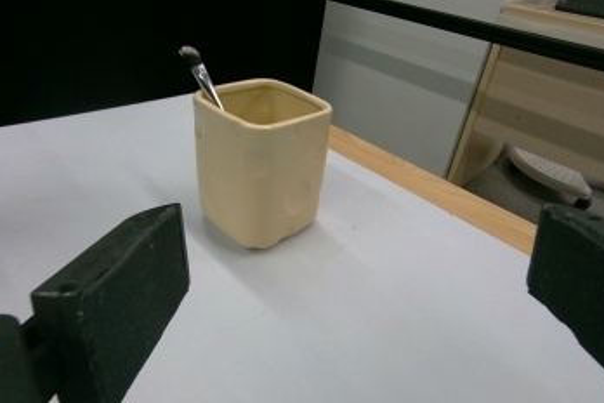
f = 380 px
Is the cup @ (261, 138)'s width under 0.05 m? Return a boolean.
false
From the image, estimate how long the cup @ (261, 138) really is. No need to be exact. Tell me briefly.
About 0.14 m.
